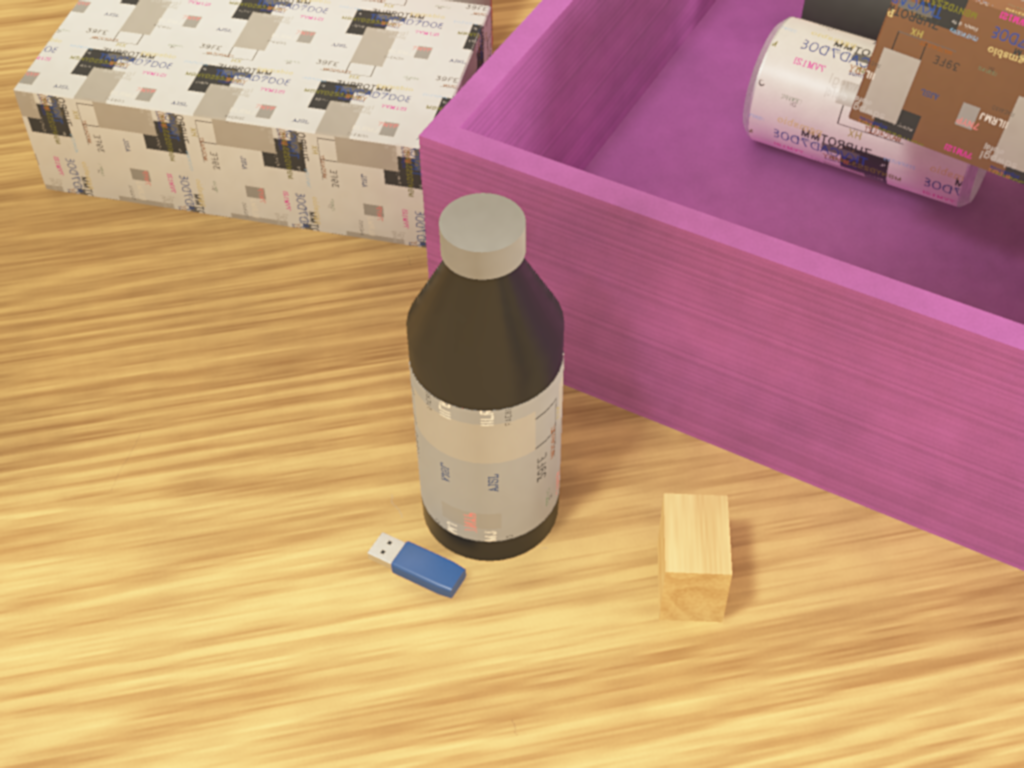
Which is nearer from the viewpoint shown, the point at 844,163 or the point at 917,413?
the point at 917,413

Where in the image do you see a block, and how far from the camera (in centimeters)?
(694, 557), 55.7 centimeters

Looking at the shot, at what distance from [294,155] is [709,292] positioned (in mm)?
234

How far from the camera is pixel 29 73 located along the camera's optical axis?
712 millimetres

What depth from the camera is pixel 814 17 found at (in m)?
0.792

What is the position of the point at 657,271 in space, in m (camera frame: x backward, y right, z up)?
(-0.579, 0.059, 0.046)

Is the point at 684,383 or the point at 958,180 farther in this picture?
the point at 958,180

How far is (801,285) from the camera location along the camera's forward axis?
54.5 centimetres

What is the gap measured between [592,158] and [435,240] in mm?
158

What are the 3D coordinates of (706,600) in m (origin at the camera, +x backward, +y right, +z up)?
(-0.567, 0.077, -0.086)

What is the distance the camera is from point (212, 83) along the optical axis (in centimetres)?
70.6

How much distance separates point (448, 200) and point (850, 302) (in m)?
0.179

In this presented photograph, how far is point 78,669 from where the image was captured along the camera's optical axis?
1.858 ft

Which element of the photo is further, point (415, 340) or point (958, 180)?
point (958, 180)

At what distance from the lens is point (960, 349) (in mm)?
528

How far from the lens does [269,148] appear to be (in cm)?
69.5

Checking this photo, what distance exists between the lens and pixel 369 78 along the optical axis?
707 mm

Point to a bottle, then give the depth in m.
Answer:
(487, 386), 0.513 m

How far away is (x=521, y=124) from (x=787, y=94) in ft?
0.496
